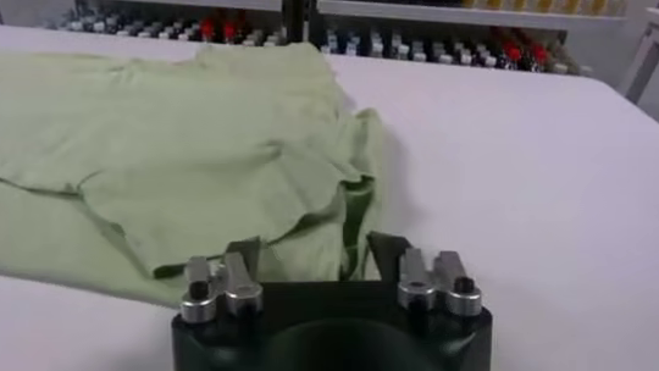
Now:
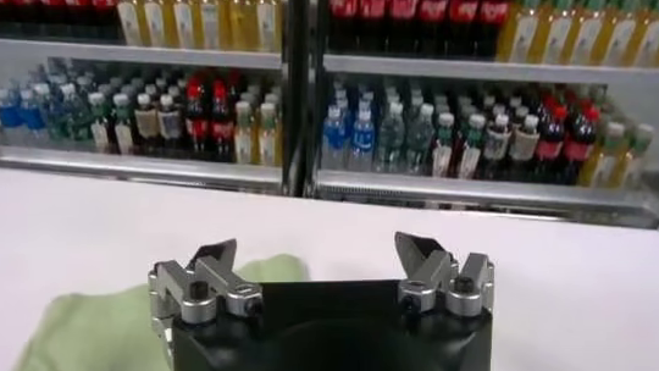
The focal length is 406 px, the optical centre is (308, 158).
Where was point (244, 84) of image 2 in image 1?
[249, 28]
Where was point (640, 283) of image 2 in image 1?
[484, 86]
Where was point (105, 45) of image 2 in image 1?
out of view
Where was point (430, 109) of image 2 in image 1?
[406, 48]
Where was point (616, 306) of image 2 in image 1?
[464, 91]
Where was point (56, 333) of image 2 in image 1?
[150, 85]
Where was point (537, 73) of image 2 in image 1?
[496, 18]
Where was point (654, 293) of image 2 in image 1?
[490, 89]
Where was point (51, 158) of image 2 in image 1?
hidden
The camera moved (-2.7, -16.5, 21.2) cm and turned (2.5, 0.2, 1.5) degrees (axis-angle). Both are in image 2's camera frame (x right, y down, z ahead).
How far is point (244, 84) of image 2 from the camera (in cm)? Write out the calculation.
Match in image 1: (249, 28)
Lens distortion: small
Without the rotation = (249, 28) rotated by (-2.5, -0.2, -1.5) degrees = (245, 49)
Parallax in y = 49 - 84 = -35 px
Pixels from centre = 49 - 158 = -109 px
Depth = (focal length * move down - pixels from centre * move ahead) / parallax = (406 * (-16.5) - (-109) * 21.2) / (-35) = (-6699 - (-2310.8)) / (-35) = -4388.2 / (-35) = 125.4 cm
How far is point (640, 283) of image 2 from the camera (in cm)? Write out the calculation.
Match in image 1: (484, 86)
Lens distortion: small
Without the rotation = (484, 86) rotated by (-2.5, -0.2, -1.5) degrees = (479, 100)
Parallax in y = 100 - 283 = -183 px
Pixels from centre = 100 - 158 = -58 px
Depth = (focal length * move down - pixels from centre * move ahead) / parallax = (406 * (-16.5) - (-58) * 21.2) / (-183) = (-6699 - (-1229.6)) / (-183) = -5469.4 / (-183) = 29.9 cm
